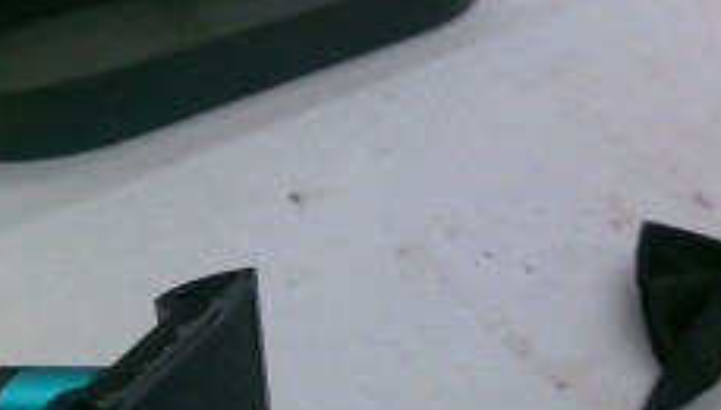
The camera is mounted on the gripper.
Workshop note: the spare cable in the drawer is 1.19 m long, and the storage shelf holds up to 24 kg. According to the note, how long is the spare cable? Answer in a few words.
1.19 m
Compute the depth of the spot at pixel (174, 23) in camera coordinates.
0.376 meters
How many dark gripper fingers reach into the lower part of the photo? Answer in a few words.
Two gripper fingers
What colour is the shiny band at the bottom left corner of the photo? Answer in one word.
Teal
How much farther than pixel (338, 212) is pixel (111, 55) from the camera?
0.109 meters
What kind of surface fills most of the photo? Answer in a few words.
A white surface with dark specks
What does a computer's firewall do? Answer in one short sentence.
It filters network traffic to block unwanted connections.
